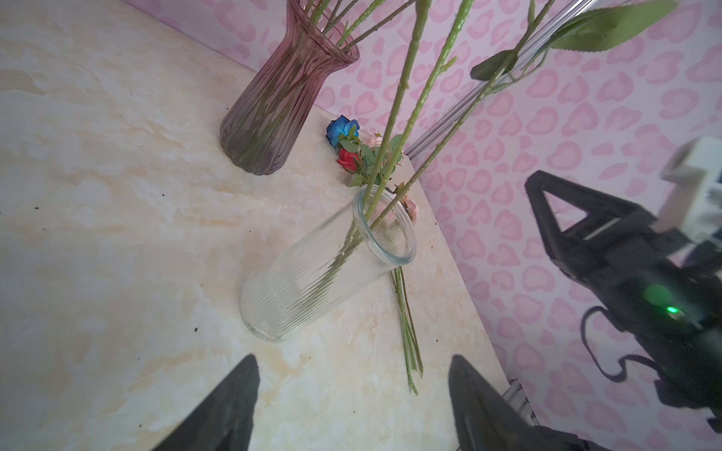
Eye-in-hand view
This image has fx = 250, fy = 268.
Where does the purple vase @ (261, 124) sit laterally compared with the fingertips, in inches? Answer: left by 4.5
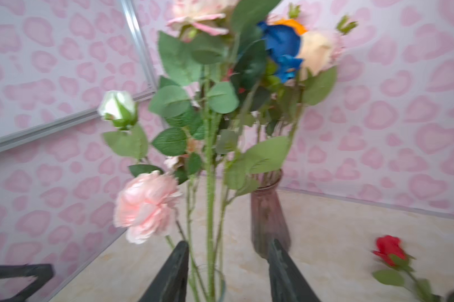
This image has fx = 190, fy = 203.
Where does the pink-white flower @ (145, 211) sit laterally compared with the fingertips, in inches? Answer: left by 3.3
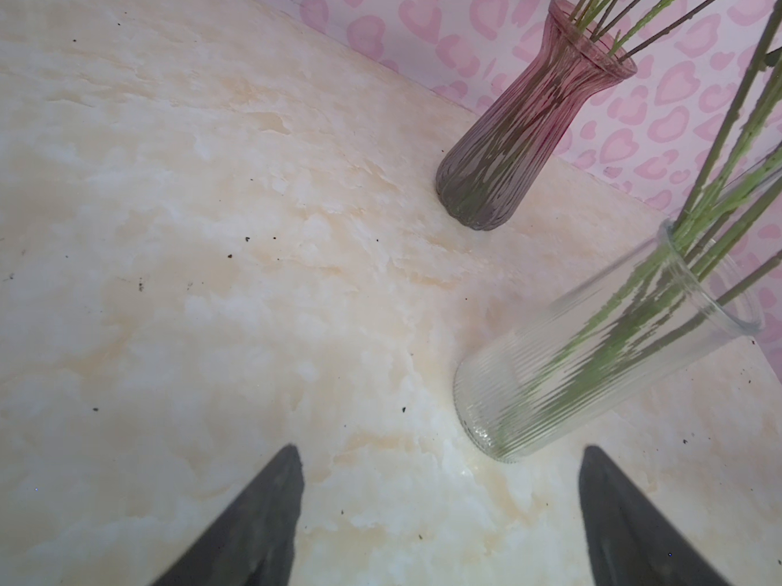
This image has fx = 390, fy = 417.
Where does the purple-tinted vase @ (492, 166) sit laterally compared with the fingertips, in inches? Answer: right by 2.5
